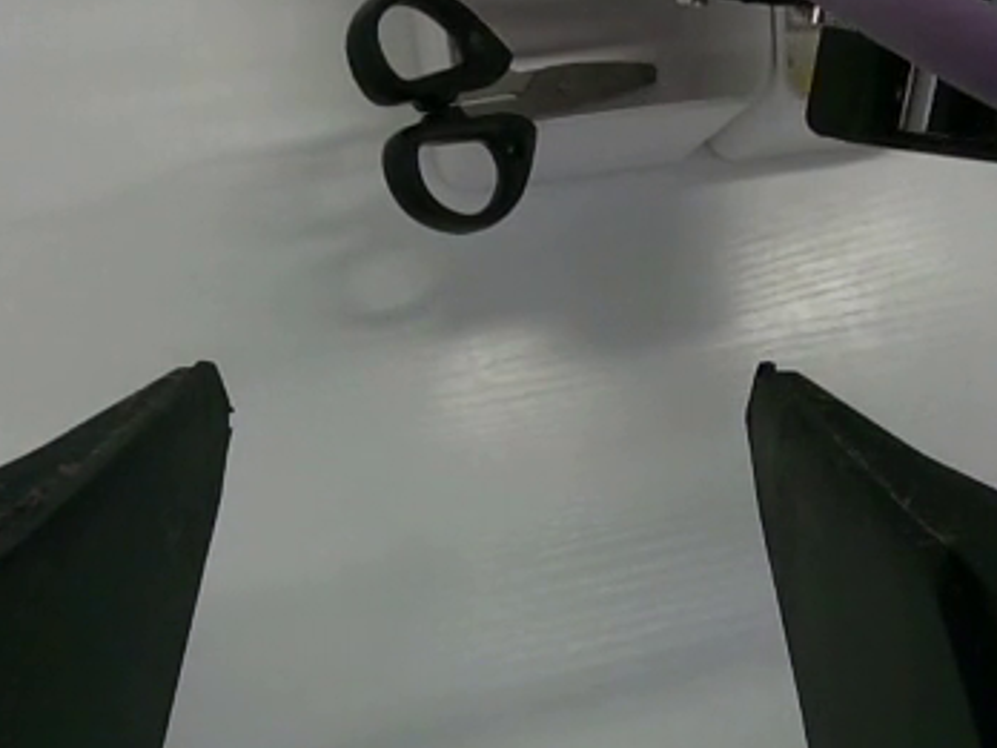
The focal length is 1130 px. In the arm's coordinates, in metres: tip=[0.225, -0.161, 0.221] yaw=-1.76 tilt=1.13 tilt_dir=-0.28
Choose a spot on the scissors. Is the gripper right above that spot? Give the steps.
Scissors: pixel (477, 101)
Spot straight below the gripper: (383, 484)
Offset right in the image ~ 0.018 m
Offset up in the image ~ 0.099 m
Image right, in the arm's axes = (cos(yaw), sin(yaw)) = (cos(-1.76), sin(-1.76)) = (-0.188, -0.982)
Image up, in the arm's axes = (-sin(yaw), cos(yaw)) = (0.982, -0.188)
Move = offset right * image right + offset up * image up = 0.018 * (-0.188, -0.982) + 0.099 * (0.982, -0.188) = (0.094, -0.036) m
Target = tip + move = (0.225, -0.161) + (0.094, -0.036) = (0.319, -0.197) m
Distance to move = sqrt(0.094**2 + (-0.036)**2) = 0.101 m
Lined up (within 0.02 m)? 0.101 >= 0.02, so no
